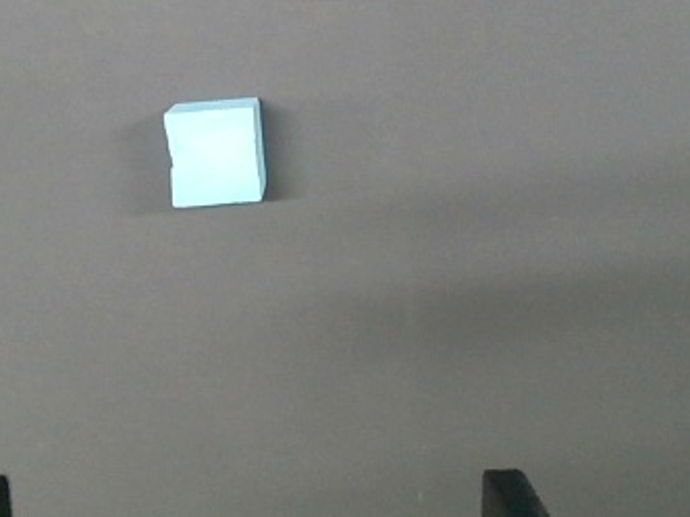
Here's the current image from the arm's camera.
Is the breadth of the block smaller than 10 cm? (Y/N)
Y.
